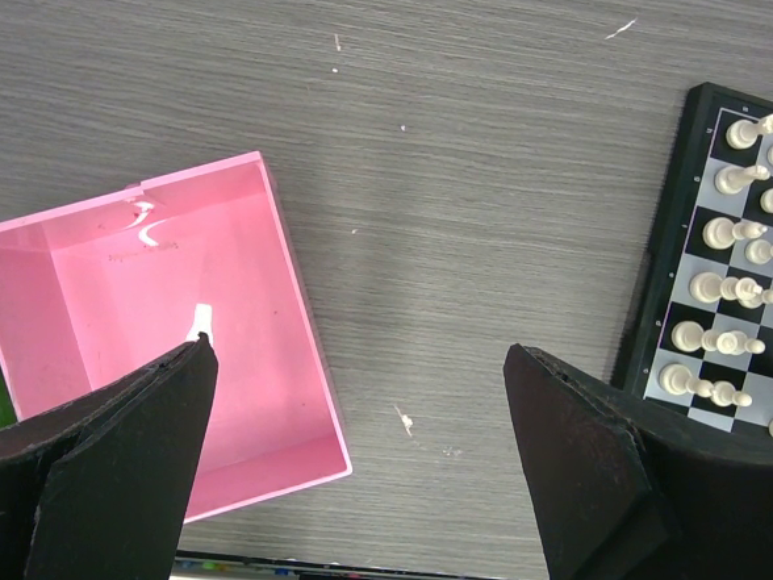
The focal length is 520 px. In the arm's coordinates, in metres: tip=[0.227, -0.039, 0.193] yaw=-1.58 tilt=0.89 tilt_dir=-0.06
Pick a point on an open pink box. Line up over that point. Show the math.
Open pink box: pixel (32, 317)
Spot straight below the gripper: (345, 324)
Gap right in the image ≈ -0.170 m
Gap up in the image ≈ 0.005 m
Image right, in the arm's axes = (cos(yaw), sin(yaw)) = (cos(-1.58), sin(-1.58)) = (-0.009, -1.000)
Image up, in the arm's axes = (-sin(yaw), cos(yaw)) = (1.000, -0.009)
Move = gap right × image right + gap up × image up = -0.170 × (-0.009, -1.000) + 0.005 × (1.000, -0.009) = (0.007, 0.170) m
Target = tip + move = (0.227, -0.039) + (0.007, 0.170) = (0.234, 0.131) m
Distance to move = √(0.007² + 0.170²) = 0.170 m
Lined up already (within 0.02 m)? 0.170 ≥ 0.02, so no
